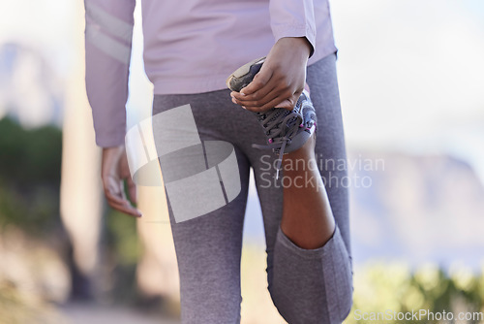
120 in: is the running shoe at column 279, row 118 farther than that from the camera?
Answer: no
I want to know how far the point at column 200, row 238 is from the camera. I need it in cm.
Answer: The camera sees the point at column 200, row 238 at a depth of 173.4 cm.
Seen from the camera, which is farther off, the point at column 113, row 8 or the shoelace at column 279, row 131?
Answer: In terms of distance to the camera, between the point at column 113, row 8 and the shoelace at column 279, row 131 the larger belongs to the point at column 113, row 8.
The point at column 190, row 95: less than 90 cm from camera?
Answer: no
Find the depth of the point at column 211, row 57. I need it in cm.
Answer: From the viewpoint of this photo, the point at column 211, row 57 is 162.4 cm away.
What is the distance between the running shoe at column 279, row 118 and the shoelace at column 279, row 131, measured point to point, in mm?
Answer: Going straight from the running shoe at column 279, row 118 to the shoelace at column 279, row 131 covers 30 mm.
